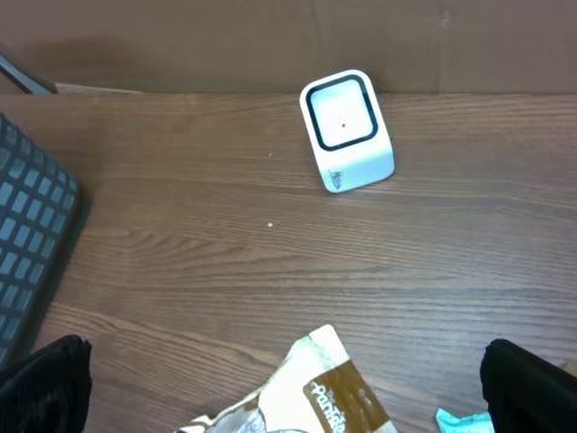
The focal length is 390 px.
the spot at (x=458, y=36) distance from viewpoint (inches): 17.4
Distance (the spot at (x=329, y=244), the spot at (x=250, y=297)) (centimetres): 11.7
